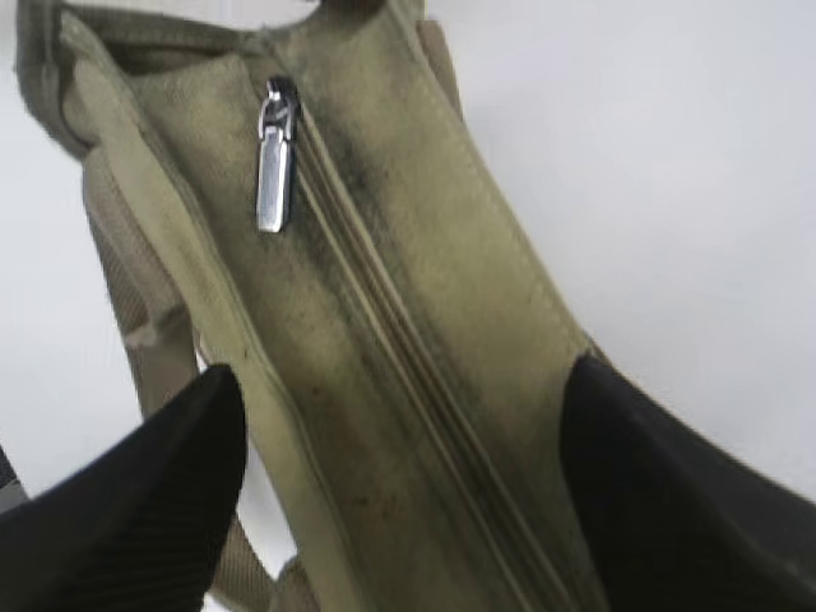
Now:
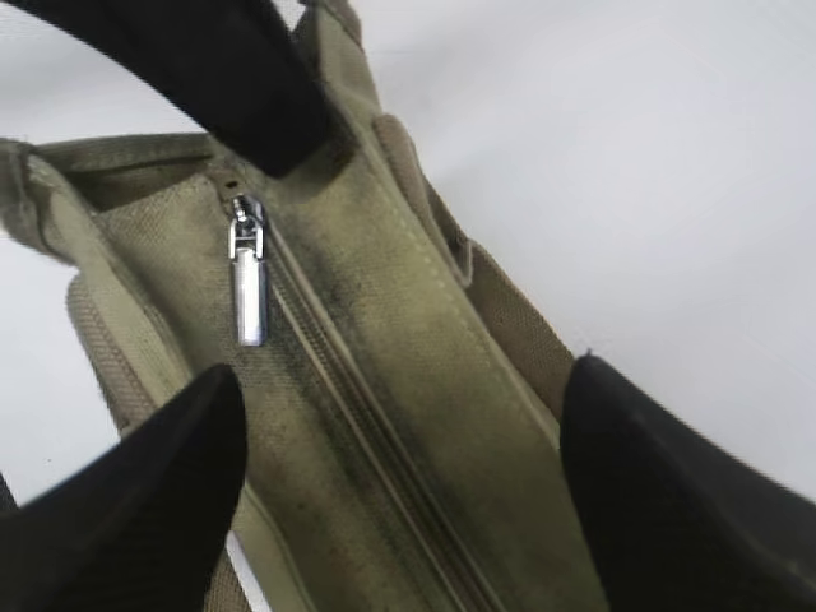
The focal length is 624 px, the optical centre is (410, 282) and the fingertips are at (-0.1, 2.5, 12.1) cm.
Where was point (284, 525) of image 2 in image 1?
[301, 403]
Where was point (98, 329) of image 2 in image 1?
[116, 203]
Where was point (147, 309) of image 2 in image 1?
[174, 178]
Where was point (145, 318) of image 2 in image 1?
[172, 188]
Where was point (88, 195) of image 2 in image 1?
[119, 60]
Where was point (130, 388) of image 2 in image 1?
[147, 263]
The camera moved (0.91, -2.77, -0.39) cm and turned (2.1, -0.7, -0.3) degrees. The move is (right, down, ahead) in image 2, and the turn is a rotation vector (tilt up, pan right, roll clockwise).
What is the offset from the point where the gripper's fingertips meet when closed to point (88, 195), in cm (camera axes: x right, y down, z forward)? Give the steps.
Match in image 1: (119, 60)
Lens distortion: small
Without the rotation = (119, 60) rotated by (-2.1, 0.7, 0.3) degrees = (133, 85)
Disparity in y = 85 - 195 = -110 px
Pixels from centre = 85 - 282 = -197 px
Depth = (focal length * move down - pixels from centre * move ahead) / disparity = (624 * (-2.77) - (-197) * (-0.39)) / (-110) = (-1728.48 - 76.83) / (-110) = -1805.31 / (-110) = 16.4 cm
Right of the camera = (x - centre x) * depth / focal length = (88 - 410) * 16.4 / 624 = -8.5 cm
Down from the camera = (y - centre y) * depth / focal length = (195 - 282) * 16.4 / 624 = -2.3 cm
From the fingertips = (right, down, depth) - fingertips = (-8.5, -2.3, 16.4) - (-0.1, 2.5, 12.1) = (-8.4, -4.8, 4.3) cm
Between the fingers? no
